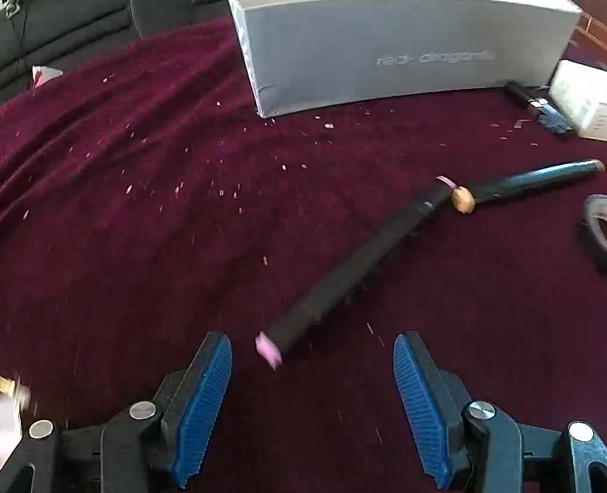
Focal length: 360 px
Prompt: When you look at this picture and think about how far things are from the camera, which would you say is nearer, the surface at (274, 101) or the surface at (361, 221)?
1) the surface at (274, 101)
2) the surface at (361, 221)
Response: 2

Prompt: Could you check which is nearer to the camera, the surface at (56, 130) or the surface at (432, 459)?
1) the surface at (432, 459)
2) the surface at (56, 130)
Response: 1

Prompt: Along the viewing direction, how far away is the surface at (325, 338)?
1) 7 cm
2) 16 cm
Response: 2

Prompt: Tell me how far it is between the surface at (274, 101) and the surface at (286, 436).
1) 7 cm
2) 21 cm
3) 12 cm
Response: 2

